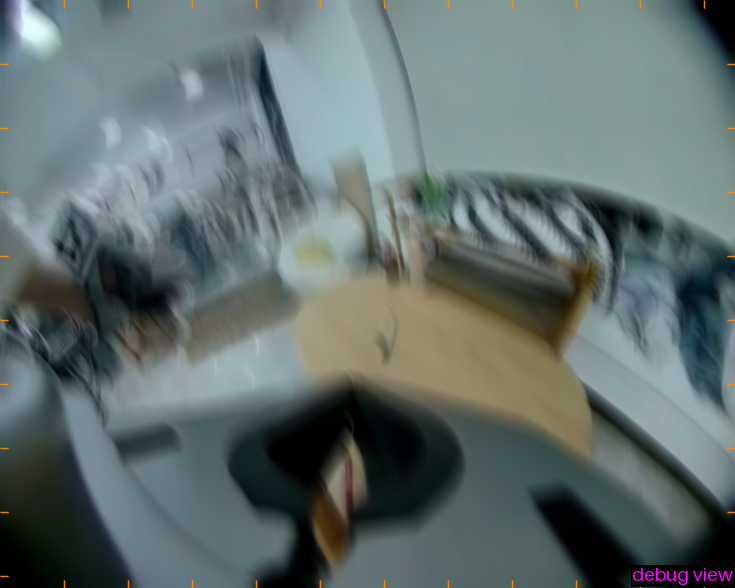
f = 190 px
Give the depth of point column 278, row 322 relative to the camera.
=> Roughly 60.1 in
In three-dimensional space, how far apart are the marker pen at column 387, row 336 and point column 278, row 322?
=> Roughly 49.8 in
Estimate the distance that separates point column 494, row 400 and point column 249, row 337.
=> Roughly 65.0 in
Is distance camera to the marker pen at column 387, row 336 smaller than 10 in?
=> No
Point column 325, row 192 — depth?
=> Roughly 80.9 in
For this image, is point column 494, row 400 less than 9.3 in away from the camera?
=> No
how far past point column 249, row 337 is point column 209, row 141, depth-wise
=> Roughly 72.0 in
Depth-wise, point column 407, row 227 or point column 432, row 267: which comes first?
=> Point column 407, row 227
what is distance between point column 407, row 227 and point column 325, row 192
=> Roughly 69.3 in
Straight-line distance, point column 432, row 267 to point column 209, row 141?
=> Roughly 244.6 in
